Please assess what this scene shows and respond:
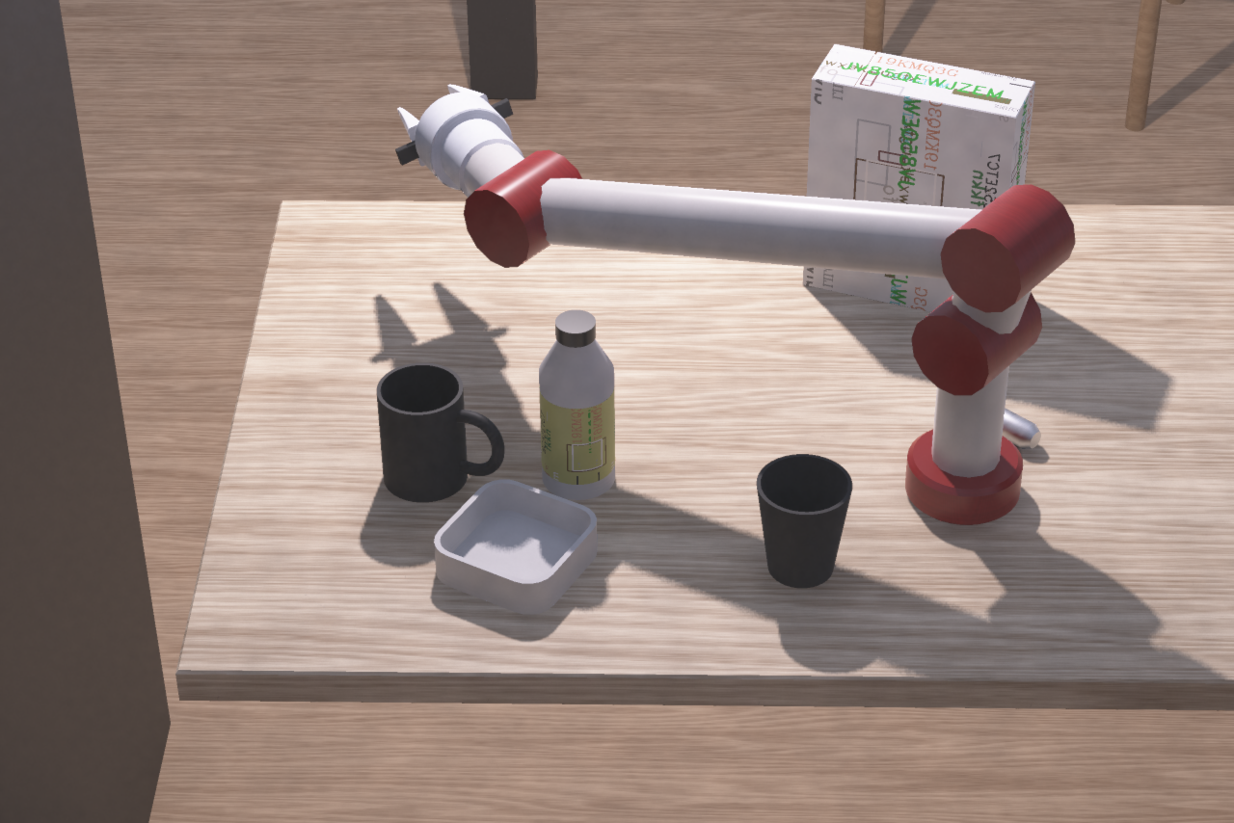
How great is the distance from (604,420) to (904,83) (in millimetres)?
382

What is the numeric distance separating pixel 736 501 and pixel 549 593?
0.18m

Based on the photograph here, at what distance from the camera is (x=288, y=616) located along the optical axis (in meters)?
1.91

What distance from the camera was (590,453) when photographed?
198.2 centimetres

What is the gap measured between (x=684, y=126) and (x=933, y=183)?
62.83 inches

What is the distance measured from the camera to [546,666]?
186.2cm

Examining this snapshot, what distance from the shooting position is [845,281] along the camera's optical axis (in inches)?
87.12

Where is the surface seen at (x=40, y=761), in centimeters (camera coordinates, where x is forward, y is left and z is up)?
(219.2, 48.0, -29.2)

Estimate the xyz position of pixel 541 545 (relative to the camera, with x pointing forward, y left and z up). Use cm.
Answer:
(196.1, 5.6, -10.0)

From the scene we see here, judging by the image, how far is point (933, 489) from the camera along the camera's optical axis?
6.451 ft

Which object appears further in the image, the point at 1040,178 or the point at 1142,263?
the point at 1040,178

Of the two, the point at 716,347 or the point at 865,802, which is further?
the point at 865,802

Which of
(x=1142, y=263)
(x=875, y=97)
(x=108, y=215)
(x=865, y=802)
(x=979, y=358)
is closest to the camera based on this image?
(x=979, y=358)

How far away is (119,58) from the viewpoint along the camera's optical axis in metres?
3.86

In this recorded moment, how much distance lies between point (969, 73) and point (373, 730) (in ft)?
3.38

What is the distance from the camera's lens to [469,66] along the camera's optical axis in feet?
12.58

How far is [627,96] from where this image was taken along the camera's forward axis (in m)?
3.76
